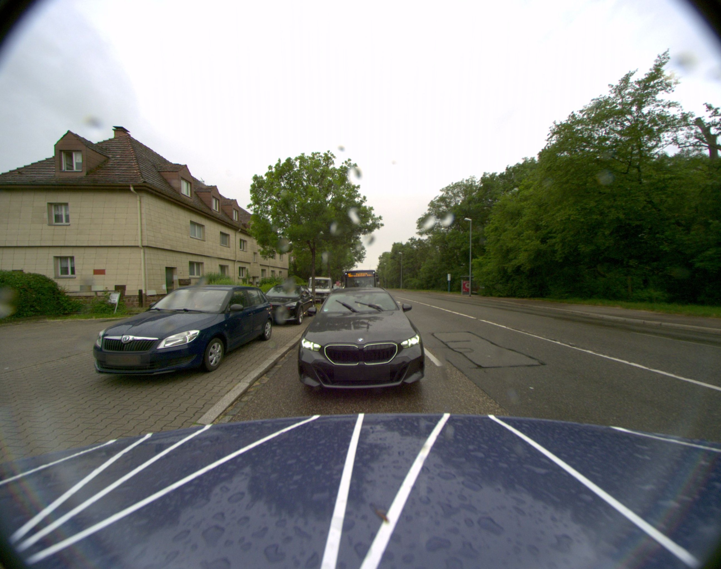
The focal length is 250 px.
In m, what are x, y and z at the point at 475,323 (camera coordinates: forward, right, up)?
(9.93, 4.44, -1.42)

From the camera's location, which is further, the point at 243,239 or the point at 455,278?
the point at 455,278

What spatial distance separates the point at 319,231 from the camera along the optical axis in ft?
41.9

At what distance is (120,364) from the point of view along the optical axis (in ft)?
11.2

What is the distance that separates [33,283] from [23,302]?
1.02m

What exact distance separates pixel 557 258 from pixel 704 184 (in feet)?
28.2

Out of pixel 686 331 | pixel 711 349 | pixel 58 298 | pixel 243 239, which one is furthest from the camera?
pixel 243 239

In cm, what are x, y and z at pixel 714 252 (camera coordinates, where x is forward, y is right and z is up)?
(1136, 1582, 156)

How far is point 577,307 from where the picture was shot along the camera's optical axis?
17.2 metres

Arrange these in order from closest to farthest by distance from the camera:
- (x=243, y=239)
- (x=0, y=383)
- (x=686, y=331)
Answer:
(x=0, y=383)
(x=686, y=331)
(x=243, y=239)

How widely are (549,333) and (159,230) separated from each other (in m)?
18.3

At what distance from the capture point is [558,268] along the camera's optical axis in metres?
22.4

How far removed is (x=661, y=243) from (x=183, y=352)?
22698 mm

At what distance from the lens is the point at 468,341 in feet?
23.2

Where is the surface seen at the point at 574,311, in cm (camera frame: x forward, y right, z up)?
(1508, 1266, -142)

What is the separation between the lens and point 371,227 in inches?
608

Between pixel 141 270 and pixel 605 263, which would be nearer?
pixel 141 270

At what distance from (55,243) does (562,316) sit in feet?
83.7

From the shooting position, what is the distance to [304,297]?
10089 mm

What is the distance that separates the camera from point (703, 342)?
23.5 ft

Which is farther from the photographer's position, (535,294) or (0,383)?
(535,294)

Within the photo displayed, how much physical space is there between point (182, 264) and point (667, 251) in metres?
26.7

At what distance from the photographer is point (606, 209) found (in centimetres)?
1347
